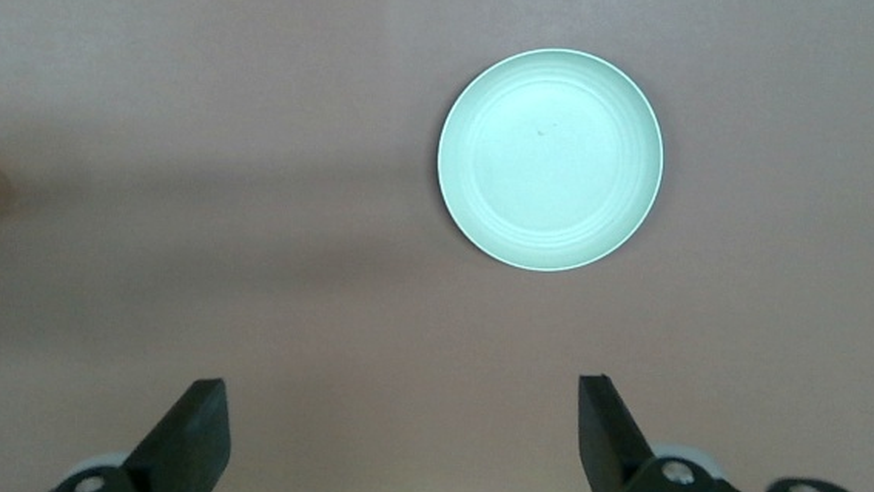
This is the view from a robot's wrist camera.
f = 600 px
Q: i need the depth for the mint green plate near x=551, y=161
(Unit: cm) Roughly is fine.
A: 61 cm
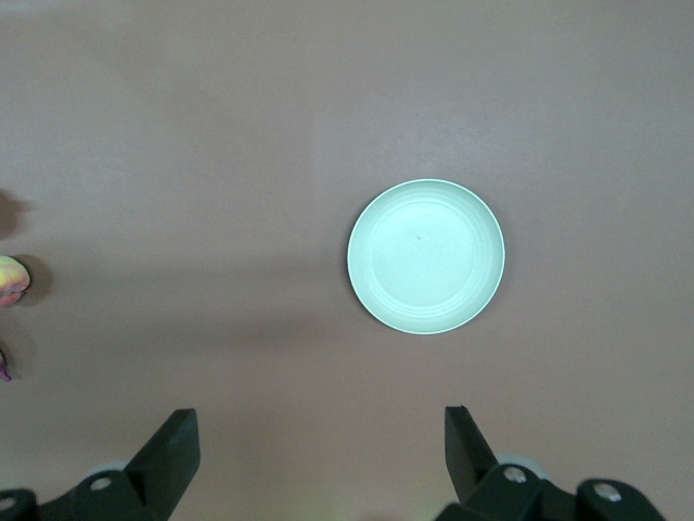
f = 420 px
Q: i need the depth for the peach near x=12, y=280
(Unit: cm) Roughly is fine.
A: 60 cm
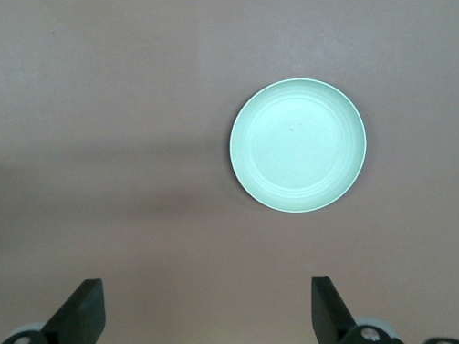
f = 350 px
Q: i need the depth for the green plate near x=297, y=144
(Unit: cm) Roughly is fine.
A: 59 cm
